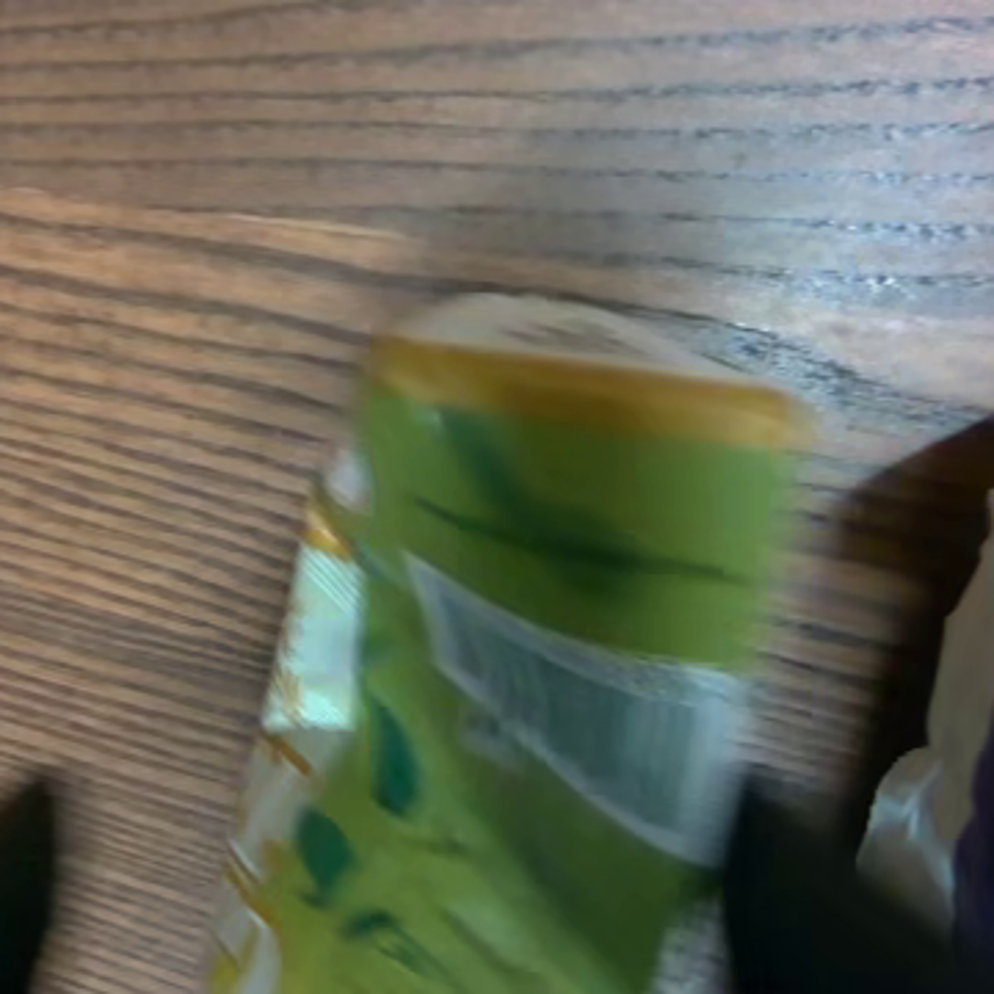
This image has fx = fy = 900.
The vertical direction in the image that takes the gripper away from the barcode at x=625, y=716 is down.
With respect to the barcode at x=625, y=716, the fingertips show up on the left side of the frame.
